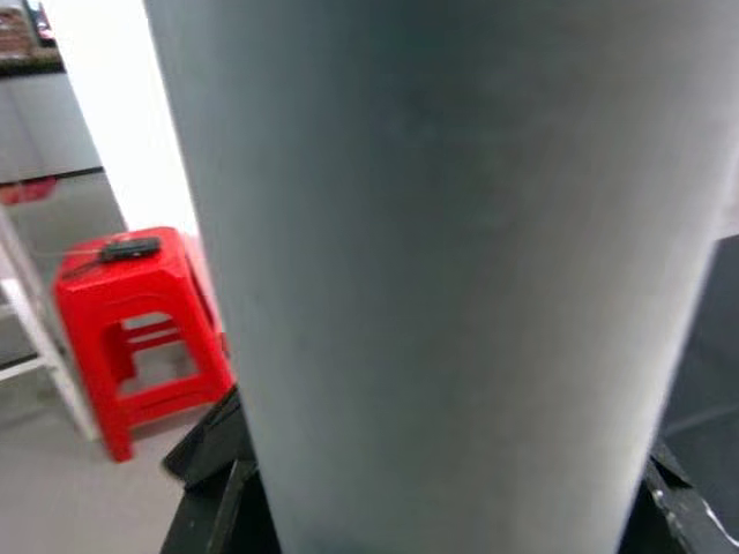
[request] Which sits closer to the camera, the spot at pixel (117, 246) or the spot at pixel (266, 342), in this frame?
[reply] spot at pixel (266, 342)
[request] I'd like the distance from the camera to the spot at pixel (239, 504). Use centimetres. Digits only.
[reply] 6.1
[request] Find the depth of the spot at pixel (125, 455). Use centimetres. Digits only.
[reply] 109.3
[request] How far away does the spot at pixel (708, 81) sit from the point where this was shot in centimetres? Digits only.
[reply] 3.8
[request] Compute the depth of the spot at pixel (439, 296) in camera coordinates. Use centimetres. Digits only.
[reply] 4.4
